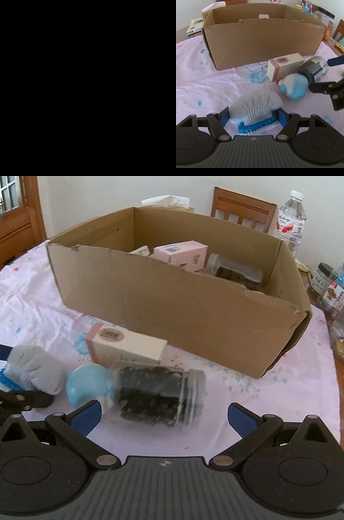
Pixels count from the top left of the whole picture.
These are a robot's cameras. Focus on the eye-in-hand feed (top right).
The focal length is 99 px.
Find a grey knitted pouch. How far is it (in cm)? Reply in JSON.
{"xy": [256, 103], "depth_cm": 12.8}
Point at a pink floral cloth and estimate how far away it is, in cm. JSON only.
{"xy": [188, 78], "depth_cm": 19.9}
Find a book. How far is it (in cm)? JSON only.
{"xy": [194, 26], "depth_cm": 36.8}
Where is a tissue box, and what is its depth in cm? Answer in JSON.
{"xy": [215, 5], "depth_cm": 34.0}
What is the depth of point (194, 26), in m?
0.369
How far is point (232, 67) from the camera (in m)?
0.216
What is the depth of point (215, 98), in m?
0.173
